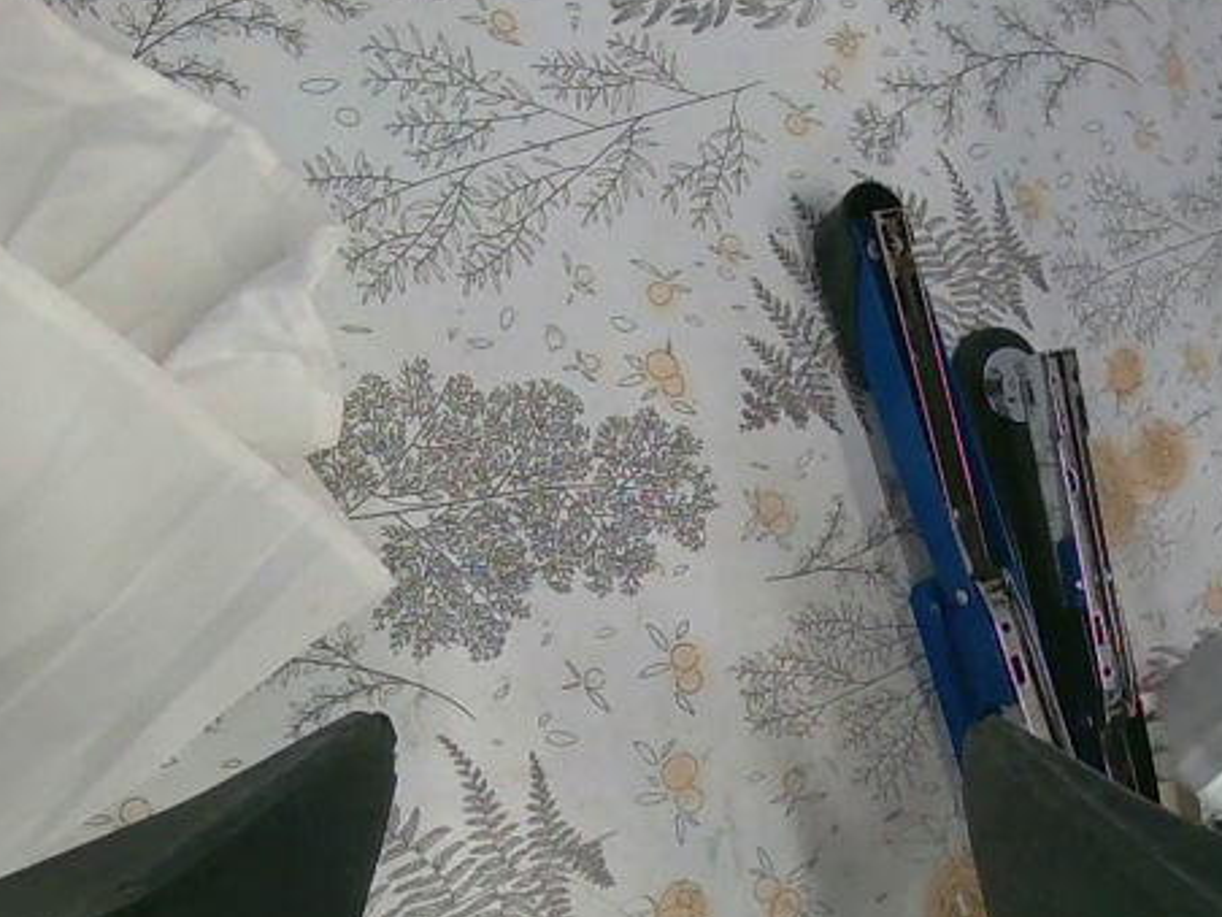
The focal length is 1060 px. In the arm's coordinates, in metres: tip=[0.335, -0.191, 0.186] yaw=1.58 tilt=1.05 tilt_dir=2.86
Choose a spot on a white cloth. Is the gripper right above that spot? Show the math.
White cloth: at (82, 385)
Spot straight below the gripper: (418, 721)
Error right in the image: about -0.087 m
Error up in the image: about 0.077 m
Image right, in the arm's axes = (cos(yaw), sin(yaw)) = (cos(1.58), sin(1.58)) = (-0.009, 1.000)
Image up, in the arm's axes = (-sin(yaw), cos(yaw)) = (-1.000, -0.009)
Move = error right * image right + error up * image up = -0.087 * (-0.009, 1.000) + 0.077 * (-1.000, -0.009) = (-0.076, -0.088) m
Goal = tip + move = (0.335, -0.191) + (-0.076, -0.088) = (0.259, -0.279) m
Distance to move = sqrt((-0.076)^2 + (-0.088)^2) = 0.116 m
Lined up (within 0.02 m)? 0.116 >= 0.02, so no
